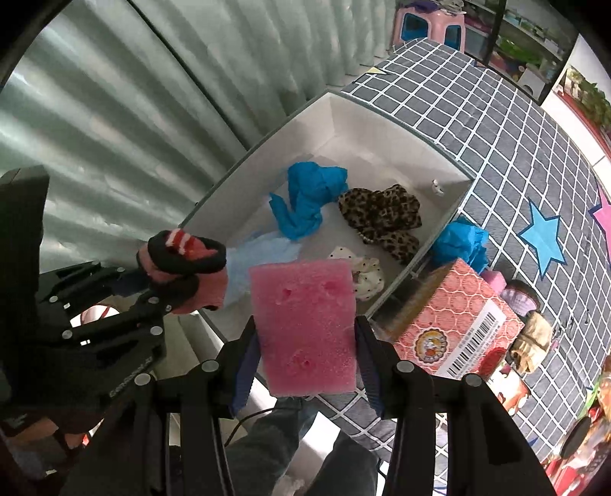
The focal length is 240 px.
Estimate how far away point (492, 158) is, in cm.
26.8
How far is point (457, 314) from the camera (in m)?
0.123
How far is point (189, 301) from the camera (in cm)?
15.8
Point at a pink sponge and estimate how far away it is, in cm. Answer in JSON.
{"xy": [304, 303], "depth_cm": 10.4}
